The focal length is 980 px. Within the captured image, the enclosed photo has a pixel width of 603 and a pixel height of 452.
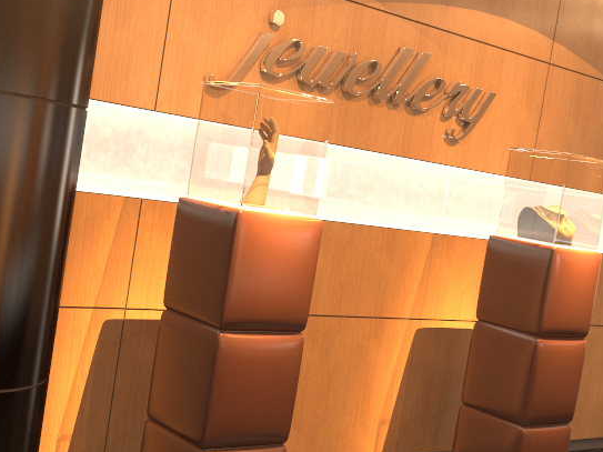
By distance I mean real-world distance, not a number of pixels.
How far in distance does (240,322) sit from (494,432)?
2.09 metres

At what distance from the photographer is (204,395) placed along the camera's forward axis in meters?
3.93

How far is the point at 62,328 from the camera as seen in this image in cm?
433

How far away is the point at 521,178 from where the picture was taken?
5.45 meters

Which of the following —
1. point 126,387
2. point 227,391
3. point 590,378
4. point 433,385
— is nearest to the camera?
point 227,391

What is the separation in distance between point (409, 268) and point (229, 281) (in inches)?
79.4

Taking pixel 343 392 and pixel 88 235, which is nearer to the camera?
pixel 88 235

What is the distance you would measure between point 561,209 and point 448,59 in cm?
110

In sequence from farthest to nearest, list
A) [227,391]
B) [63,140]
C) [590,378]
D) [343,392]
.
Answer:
[590,378] > [343,392] > [227,391] > [63,140]

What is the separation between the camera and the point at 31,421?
2.93 metres

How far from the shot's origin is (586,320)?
5.47m

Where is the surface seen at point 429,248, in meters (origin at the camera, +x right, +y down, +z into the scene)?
(0.75, 0.13, 5.77)

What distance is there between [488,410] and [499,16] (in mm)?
2309

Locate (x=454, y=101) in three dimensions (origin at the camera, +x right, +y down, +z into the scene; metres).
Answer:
(0.88, -0.71, 5.68)

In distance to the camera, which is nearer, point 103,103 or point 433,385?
point 103,103

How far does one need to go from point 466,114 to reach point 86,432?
9.24 ft

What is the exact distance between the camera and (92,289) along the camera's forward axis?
4405 mm

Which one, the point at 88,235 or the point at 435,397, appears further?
the point at 435,397

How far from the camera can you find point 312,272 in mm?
4147

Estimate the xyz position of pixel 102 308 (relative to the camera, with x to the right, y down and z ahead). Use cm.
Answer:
(-90, 37, 446)

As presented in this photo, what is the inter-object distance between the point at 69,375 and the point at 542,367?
249 centimetres

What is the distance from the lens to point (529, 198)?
17.7 ft

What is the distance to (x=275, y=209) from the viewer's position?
402cm
